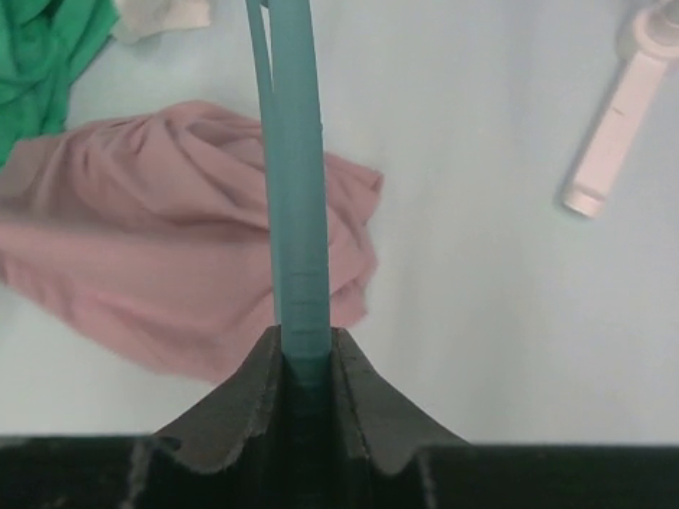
So is pixel <160, 296> further from the camera than 70 cm, would you say? (yes/no)
No.
Please report the distance between the lens and pixel <434, 287>. I need it in cm. Leave out the unit.
46
Say which is more distant from the camera: pixel <0, 258> or pixel <9, 46>.
pixel <9, 46>
